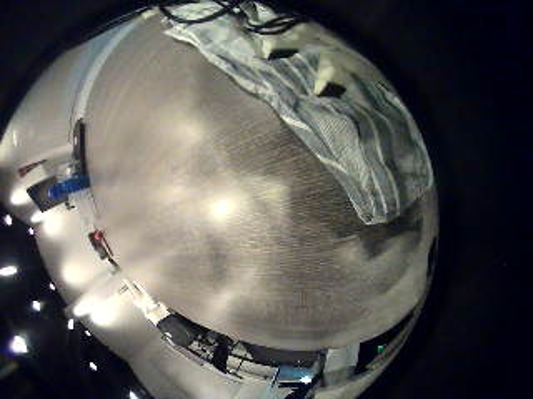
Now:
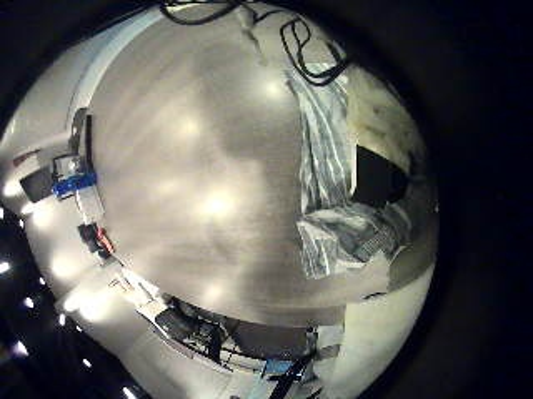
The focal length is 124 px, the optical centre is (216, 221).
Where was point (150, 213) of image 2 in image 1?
[117, 206]
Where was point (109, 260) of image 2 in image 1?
[119, 266]
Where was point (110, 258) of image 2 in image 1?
[121, 265]
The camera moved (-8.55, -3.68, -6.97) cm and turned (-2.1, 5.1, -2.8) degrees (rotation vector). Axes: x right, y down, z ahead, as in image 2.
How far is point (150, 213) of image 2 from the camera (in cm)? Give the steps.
In image 1: (117, 206)
Lens distortion: too large to triangulate
Depth by eye ≈ 29.1 cm
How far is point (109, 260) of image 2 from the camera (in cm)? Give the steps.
In image 1: (119, 266)
Lens distortion: too large to triangulate
Depth by eye ≈ 335.2 cm
